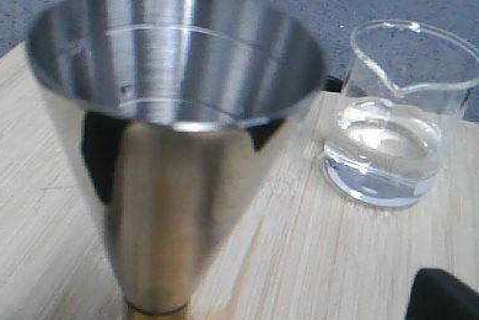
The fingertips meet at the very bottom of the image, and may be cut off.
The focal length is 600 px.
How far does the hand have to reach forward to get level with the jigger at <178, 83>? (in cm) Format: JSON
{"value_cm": 1.8}
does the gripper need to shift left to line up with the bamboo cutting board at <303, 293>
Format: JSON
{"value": false}
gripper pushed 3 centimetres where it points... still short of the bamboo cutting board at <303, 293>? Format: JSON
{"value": true}
